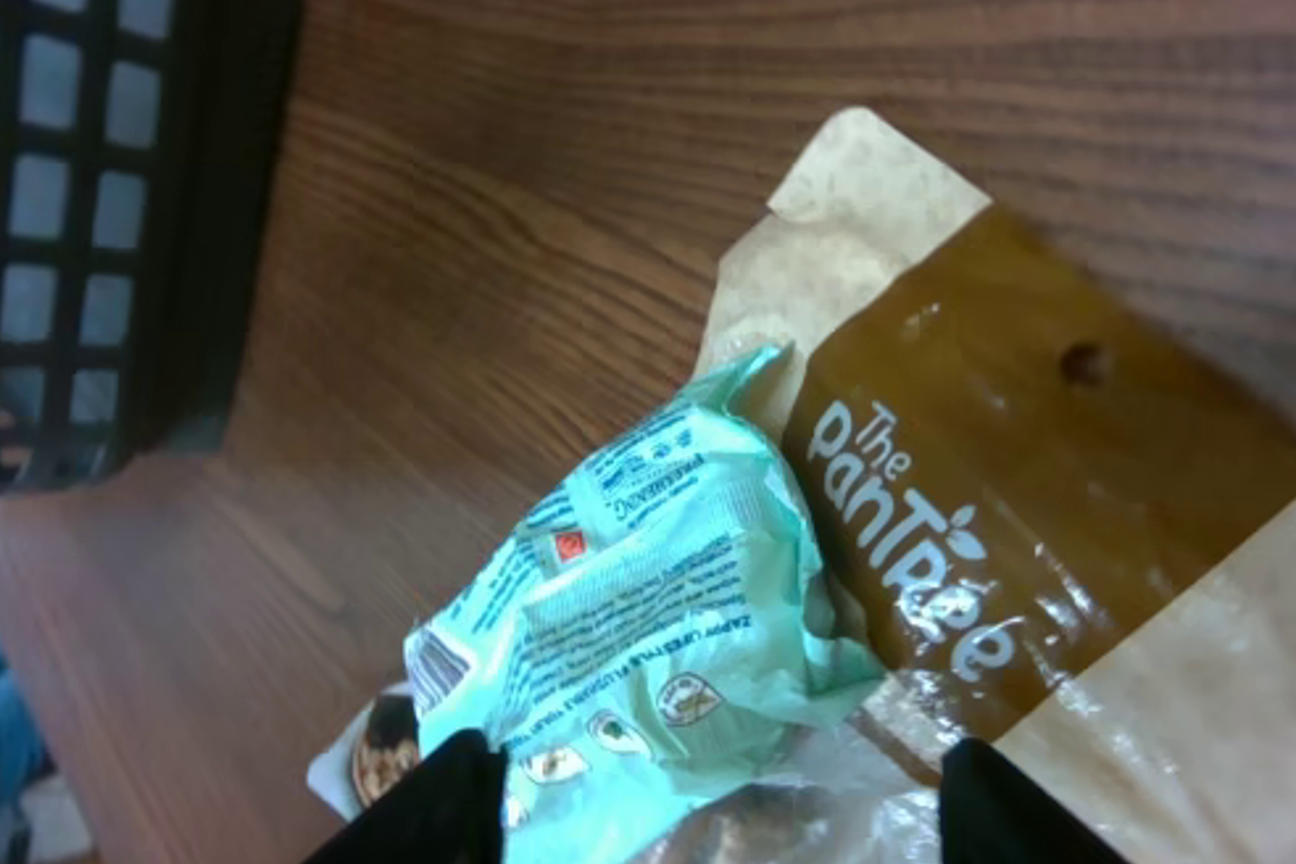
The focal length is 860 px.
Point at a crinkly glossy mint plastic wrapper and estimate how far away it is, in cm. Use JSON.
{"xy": [659, 588], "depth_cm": 13.7}
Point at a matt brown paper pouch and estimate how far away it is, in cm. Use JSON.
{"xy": [1147, 522], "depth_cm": 12.6}
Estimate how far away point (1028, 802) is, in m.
0.075
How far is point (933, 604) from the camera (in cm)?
13.5
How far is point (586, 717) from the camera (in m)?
0.140
